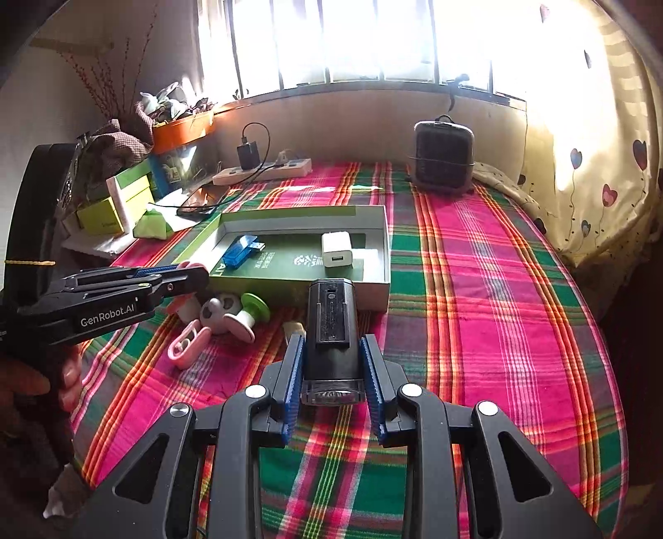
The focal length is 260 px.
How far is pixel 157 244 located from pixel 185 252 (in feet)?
0.580

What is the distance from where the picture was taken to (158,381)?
0.597ft

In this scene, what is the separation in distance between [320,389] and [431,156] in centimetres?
42.9

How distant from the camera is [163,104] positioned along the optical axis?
51.2 centimetres

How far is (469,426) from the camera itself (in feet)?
0.200

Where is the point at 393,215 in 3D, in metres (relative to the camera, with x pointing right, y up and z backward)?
(0.095, 0.094, -0.366)

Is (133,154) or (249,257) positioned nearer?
(249,257)

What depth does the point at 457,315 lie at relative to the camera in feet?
0.701

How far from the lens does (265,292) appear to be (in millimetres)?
233

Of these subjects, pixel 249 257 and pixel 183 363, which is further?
pixel 249 257

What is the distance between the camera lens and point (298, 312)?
0.775 ft

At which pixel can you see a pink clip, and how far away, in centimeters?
(189, 344), 19.4 centimeters

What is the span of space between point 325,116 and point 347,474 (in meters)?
0.708

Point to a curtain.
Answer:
[601, 165]

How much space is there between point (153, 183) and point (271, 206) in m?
0.467

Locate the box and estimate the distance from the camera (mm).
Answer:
(290, 213), 336 mm

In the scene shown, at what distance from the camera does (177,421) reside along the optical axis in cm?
5.8

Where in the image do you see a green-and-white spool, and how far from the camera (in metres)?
(249, 317), 0.208 metres

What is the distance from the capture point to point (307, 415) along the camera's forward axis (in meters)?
0.161

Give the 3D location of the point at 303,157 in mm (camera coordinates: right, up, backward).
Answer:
(-72, 340, -660)
